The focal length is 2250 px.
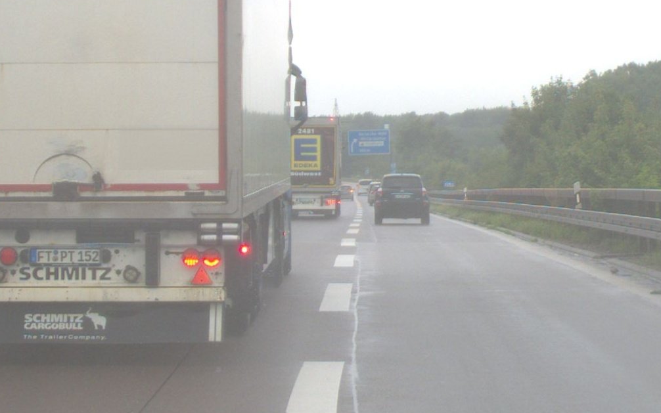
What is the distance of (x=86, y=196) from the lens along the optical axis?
607 inches

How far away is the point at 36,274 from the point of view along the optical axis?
15.4 m

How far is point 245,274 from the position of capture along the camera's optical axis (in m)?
17.8

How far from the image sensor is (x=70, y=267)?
1544cm

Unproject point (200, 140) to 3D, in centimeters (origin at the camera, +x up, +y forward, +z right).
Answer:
(45, 1536, -89)

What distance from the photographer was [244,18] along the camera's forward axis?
15.3 meters

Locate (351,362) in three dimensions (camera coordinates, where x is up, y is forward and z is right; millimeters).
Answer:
(-1063, 15415, 146)

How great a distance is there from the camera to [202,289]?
15.4m

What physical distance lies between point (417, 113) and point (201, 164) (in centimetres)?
152

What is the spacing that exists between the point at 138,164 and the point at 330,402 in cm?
209

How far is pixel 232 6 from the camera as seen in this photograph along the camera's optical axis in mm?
15350

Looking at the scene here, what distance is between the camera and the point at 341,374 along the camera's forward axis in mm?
16061

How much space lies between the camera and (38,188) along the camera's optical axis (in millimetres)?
15410

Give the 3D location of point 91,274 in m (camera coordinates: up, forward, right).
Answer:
(-0.46, 15.42, -1.64)

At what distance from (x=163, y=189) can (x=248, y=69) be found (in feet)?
3.30
